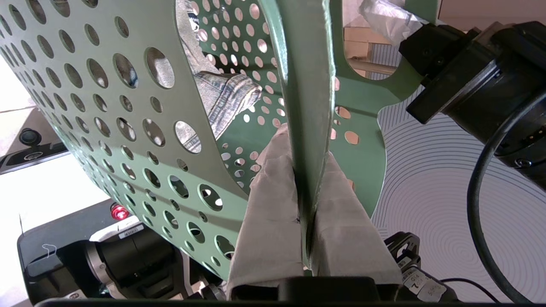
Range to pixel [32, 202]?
39.3 centimetres

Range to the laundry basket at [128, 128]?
19.1 centimetres

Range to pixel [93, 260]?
51.2 centimetres

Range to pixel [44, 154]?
38.3 centimetres

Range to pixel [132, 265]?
56.6 centimetres

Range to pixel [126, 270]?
56.2 centimetres

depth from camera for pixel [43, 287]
46.7 centimetres

